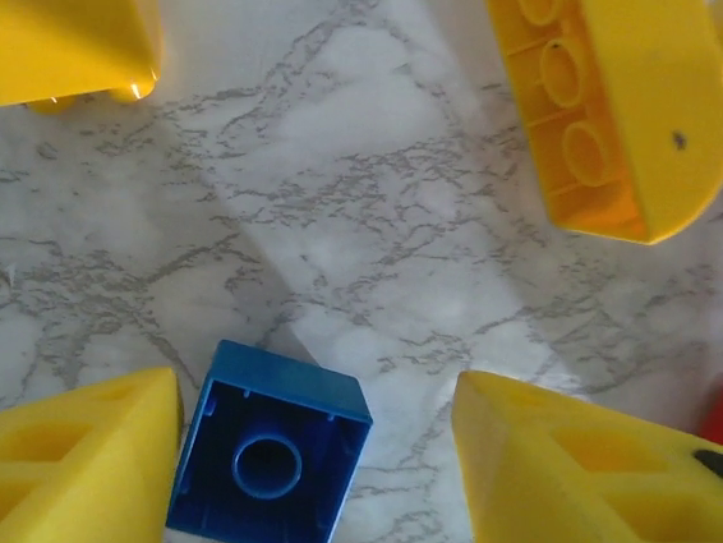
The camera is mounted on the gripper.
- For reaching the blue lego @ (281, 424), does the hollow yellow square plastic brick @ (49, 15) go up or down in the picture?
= down
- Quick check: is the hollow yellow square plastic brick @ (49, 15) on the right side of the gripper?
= No.
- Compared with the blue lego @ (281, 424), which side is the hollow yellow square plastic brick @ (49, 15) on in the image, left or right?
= left
